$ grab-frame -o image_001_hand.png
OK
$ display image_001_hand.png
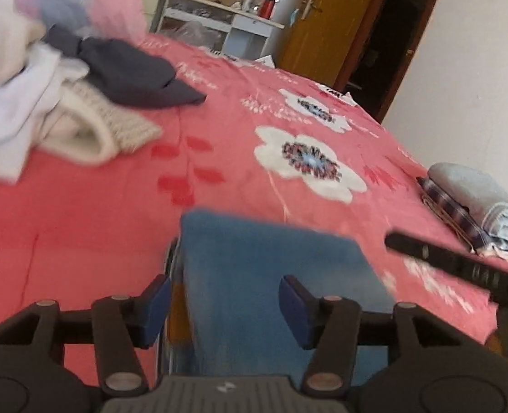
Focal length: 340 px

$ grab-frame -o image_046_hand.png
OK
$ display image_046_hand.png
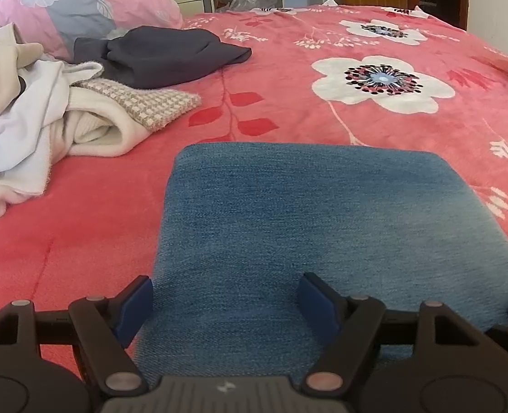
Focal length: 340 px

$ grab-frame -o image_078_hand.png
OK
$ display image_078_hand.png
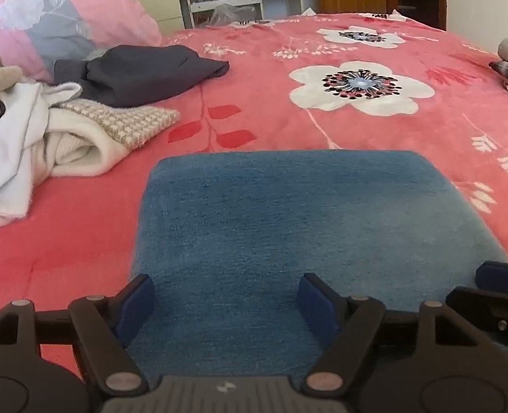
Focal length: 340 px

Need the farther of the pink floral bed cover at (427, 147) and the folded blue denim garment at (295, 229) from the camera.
pink floral bed cover
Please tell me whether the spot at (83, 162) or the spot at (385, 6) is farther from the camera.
spot at (385, 6)
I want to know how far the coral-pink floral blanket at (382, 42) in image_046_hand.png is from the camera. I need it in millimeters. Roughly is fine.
683
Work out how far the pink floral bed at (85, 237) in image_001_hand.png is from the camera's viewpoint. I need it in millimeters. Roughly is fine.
288
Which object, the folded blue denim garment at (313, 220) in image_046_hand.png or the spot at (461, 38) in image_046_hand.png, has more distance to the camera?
spot at (461, 38) in image_046_hand.png
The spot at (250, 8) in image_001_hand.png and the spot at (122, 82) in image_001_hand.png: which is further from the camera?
spot at (250, 8) in image_001_hand.png
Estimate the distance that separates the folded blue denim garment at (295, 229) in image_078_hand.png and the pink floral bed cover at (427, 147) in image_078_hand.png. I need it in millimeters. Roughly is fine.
234
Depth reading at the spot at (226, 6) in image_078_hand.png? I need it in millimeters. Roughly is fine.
1803
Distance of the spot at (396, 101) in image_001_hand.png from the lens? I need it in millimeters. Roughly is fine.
2139
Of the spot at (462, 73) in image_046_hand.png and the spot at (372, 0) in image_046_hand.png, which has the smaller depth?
spot at (462, 73) in image_046_hand.png
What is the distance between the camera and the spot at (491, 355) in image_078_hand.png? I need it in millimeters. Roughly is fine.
61
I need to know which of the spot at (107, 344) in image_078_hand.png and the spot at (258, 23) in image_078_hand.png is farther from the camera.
spot at (258, 23) in image_078_hand.png
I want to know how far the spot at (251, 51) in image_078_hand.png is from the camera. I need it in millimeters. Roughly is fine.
727
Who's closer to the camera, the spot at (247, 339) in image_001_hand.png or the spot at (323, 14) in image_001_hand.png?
spot at (247, 339) in image_001_hand.png
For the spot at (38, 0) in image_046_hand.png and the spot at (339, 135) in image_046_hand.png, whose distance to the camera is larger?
spot at (38, 0) in image_046_hand.png
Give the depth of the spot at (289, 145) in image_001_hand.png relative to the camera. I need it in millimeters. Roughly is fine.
666
